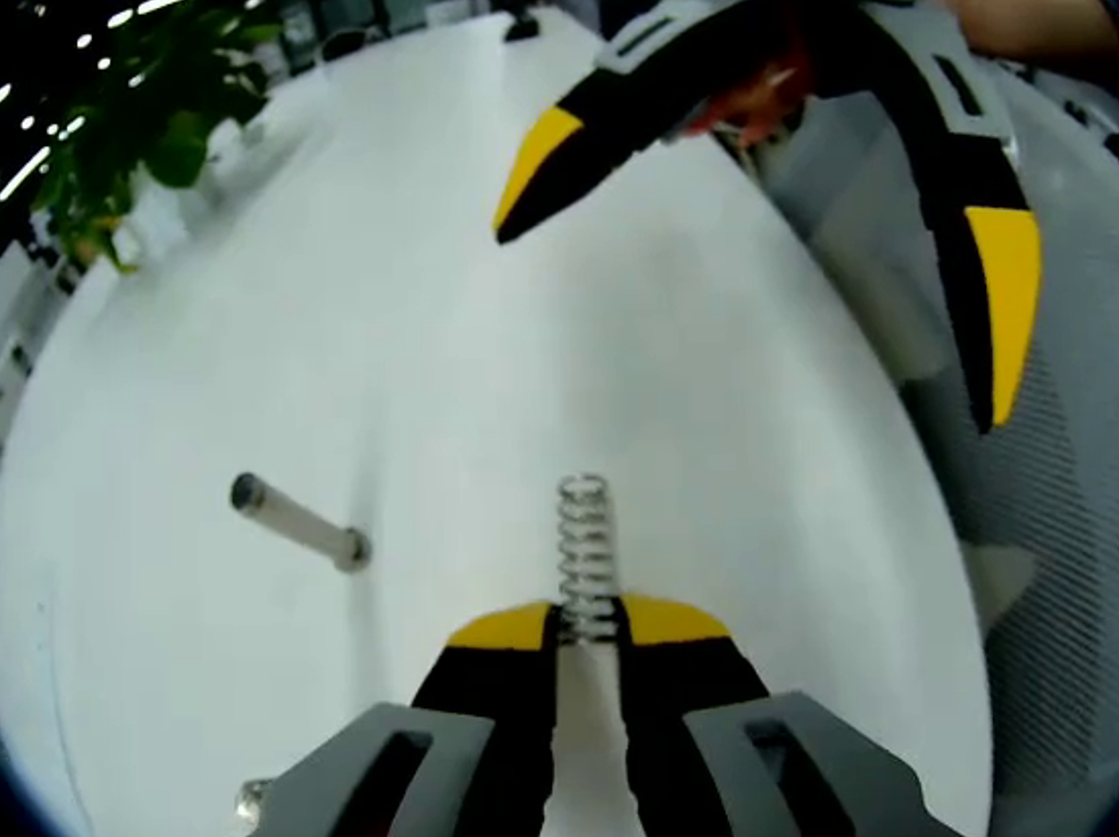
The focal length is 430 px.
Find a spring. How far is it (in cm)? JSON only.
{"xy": [583, 536], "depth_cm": 13.0}
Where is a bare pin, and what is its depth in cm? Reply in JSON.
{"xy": [300, 524], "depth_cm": 10.2}
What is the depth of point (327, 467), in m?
0.153
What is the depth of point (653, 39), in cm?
10.6
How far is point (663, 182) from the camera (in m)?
0.239
